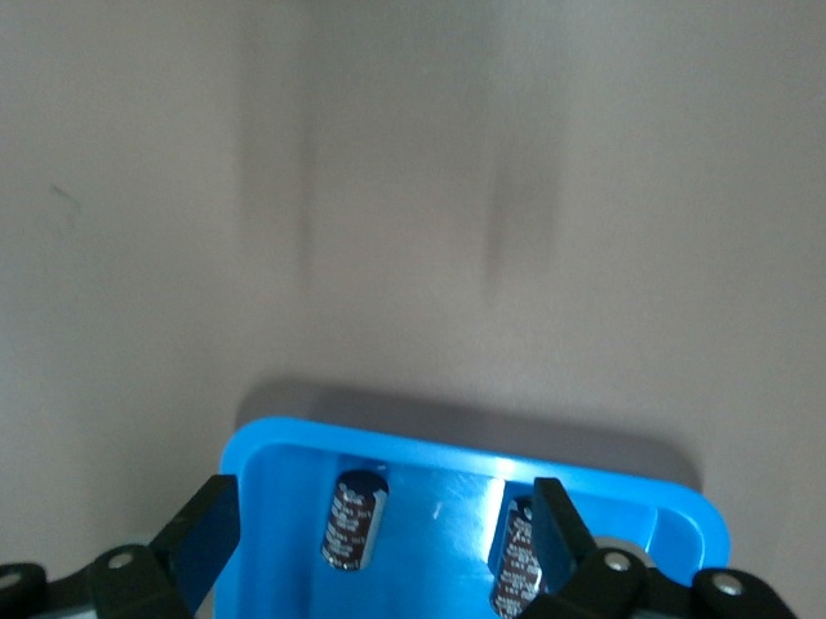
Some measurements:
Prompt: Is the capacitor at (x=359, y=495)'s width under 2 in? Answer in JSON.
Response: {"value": true}

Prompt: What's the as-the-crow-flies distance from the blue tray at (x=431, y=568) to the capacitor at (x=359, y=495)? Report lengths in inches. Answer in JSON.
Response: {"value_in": 3.0}

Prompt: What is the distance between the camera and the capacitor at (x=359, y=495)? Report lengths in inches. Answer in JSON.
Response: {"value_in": 10.4}

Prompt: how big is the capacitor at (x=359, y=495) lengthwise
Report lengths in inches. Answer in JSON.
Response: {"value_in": 2.1}

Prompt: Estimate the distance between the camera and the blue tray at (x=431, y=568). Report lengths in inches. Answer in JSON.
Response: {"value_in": 11.7}

